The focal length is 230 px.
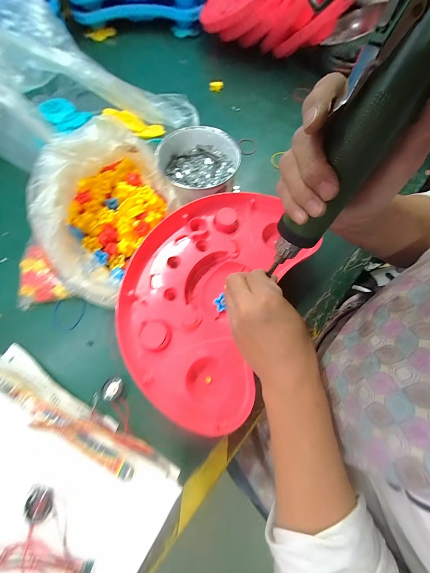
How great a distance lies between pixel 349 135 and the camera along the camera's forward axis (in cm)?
15.6

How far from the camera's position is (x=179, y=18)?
0.459 metres

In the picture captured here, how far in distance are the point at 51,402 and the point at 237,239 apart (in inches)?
13.19

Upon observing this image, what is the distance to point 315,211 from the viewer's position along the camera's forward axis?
17.9 cm

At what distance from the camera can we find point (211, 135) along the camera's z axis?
0.417 m

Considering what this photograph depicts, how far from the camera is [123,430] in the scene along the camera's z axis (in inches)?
11.40

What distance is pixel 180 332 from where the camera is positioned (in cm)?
30.6

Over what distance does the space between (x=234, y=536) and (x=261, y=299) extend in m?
1.496

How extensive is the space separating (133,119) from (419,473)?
611mm

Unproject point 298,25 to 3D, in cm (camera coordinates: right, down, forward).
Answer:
(14.9, -46.4, 40.9)

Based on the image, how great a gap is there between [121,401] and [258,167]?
473 millimetres

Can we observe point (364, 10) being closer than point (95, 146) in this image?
No

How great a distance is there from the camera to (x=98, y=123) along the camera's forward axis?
1.084ft

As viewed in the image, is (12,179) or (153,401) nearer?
(153,401)

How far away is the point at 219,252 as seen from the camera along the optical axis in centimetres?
35.6

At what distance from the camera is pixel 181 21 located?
461 mm

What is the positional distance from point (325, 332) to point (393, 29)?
11.15 inches

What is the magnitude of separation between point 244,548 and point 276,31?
6.000 feet

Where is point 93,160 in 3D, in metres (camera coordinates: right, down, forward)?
(-0.175, -0.181, 0.331)

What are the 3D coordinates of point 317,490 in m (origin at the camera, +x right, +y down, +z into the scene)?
(0.079, 0.157, 0.178)

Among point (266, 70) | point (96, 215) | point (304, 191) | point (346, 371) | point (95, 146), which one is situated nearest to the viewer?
point (304, 191)

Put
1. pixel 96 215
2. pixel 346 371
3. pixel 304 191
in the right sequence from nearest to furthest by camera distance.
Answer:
pixel 304 191 → pixel 346 371 → pixel 96 215

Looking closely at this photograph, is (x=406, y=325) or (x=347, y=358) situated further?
(x=347, y=358)
